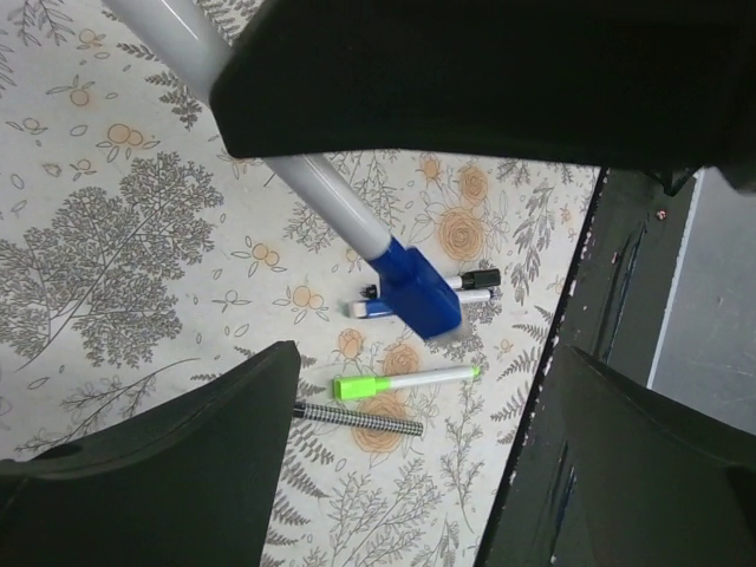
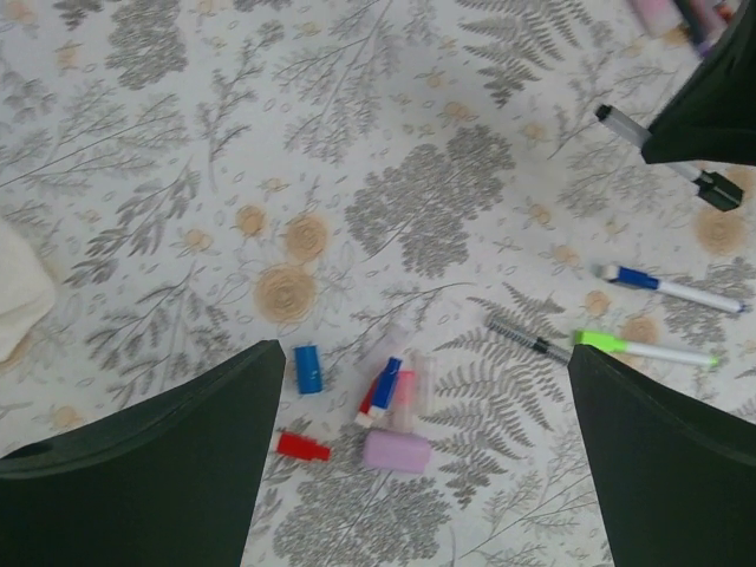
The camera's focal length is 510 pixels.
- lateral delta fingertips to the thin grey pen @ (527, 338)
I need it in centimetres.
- 6.6 cm to the right
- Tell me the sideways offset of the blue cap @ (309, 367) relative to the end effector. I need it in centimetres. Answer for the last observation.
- 8.0 cm to the left
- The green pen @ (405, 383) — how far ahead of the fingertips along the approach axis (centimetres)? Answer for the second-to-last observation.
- around 8.9 cm
